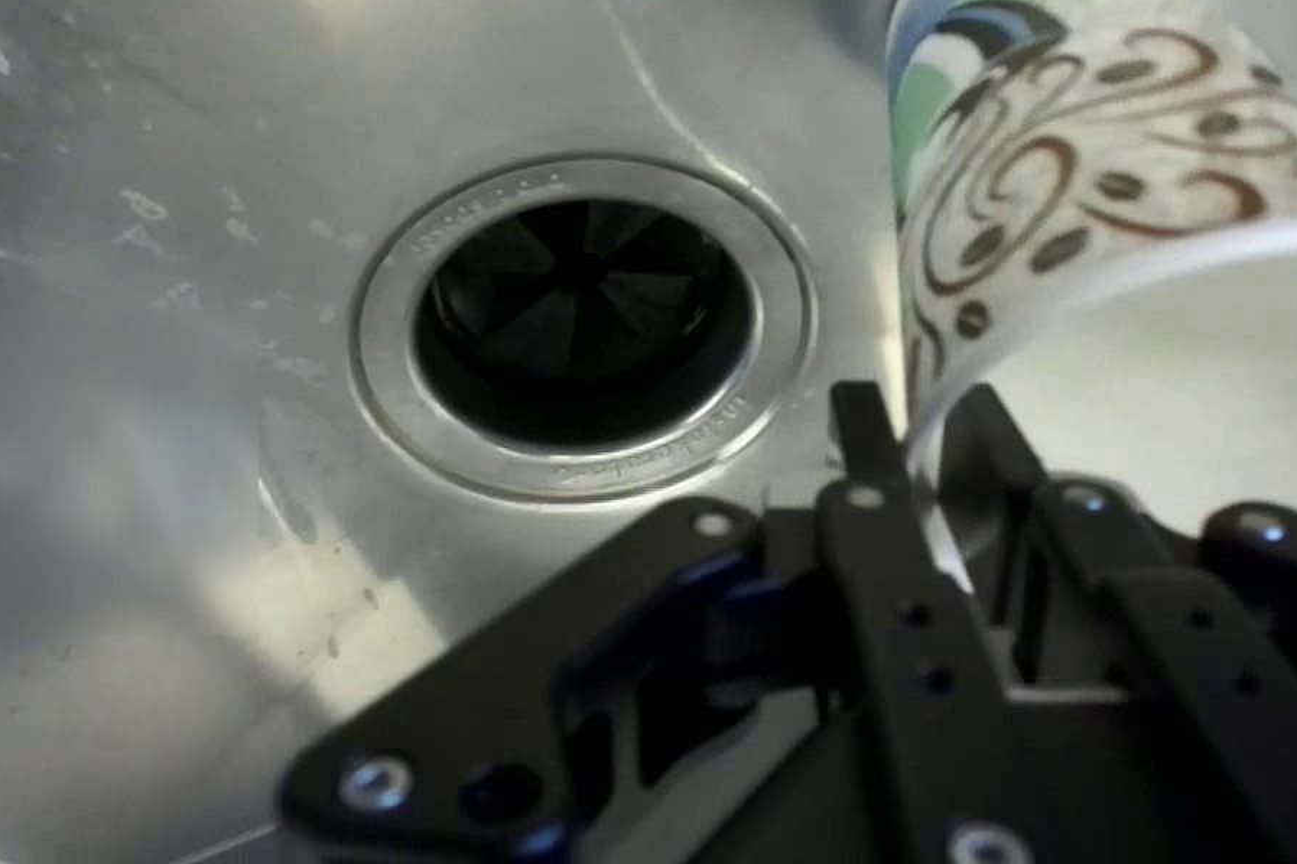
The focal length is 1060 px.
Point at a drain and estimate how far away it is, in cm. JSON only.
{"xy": [587, 312], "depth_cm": 30.5}
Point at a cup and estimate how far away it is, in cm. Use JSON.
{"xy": [1112, 132], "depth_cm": 13.9}
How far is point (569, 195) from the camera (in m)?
0.244
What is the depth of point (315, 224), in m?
0.234
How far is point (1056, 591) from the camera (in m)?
0.119
